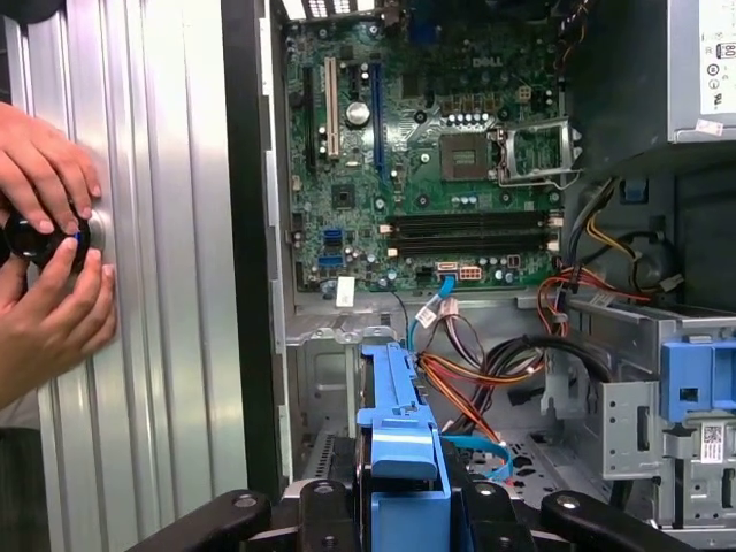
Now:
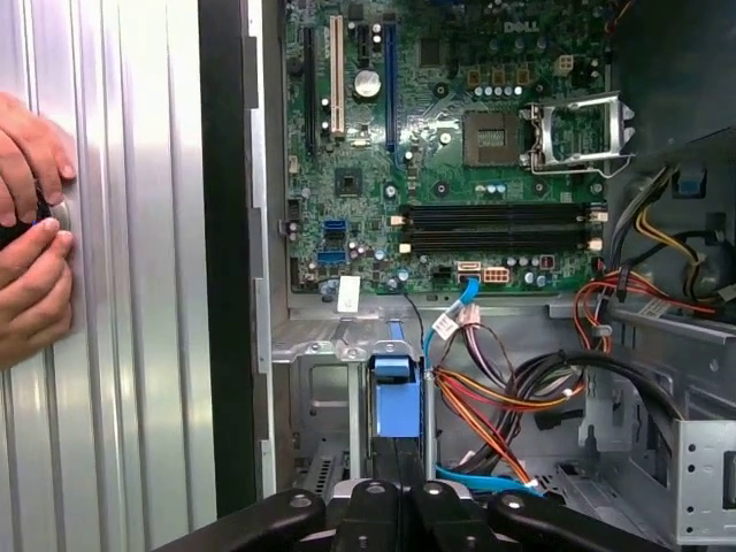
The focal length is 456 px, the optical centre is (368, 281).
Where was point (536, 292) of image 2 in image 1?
[506, 287]
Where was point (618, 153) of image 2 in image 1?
[569, 168]
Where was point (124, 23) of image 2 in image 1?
[149, 64]
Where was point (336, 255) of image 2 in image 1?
[334, 259]
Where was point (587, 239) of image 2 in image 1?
[545, 241]
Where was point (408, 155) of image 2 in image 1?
[394, 173]
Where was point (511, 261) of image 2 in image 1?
[482, 261]
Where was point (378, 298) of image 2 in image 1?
[371, 295]
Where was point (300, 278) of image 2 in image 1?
[304, 280]
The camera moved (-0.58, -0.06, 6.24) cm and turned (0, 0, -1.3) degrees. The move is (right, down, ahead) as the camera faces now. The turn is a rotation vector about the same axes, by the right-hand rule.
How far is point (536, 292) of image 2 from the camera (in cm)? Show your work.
In image 1: (506, 287)
Lens distortion: small
Without the rotation = (506, 287) rotated by (0, 0, 1.3) degrees = (506, 290)
Parallax in x = 506 − 536 = -30 px
Pixels from centre = 506 − 368 = 138 px
Depth = (focal length × move right − pixels from centre × move ahead) ÷ parallax = (456 × (-0.58) − 138 × 6.24) ÷ (-30) = (-264.48 − 861.12) ÷ (-30) = -1125.6 ÷ (-30) = 37.5 cm
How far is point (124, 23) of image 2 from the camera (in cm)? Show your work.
In image 1: (149, 64)
Lens distortion: small
Without the rotation = (149, 64) rotated by (0, 0, 1.3) degrees = (154, 59)
Parallax in y = 59 − 23 = 36 px
Pixels from centre = 59 − 281 = -222 px
Depth = (focal length × move down − pixels from centre × move ahead) ÷ parallax = (456 × (-0.06) − (-222) × 6.24) ÷ 36 = (-27.36 − (-1385.28)) ÷ 36 = 1357.92 ÷ 36 = 37.7 cm
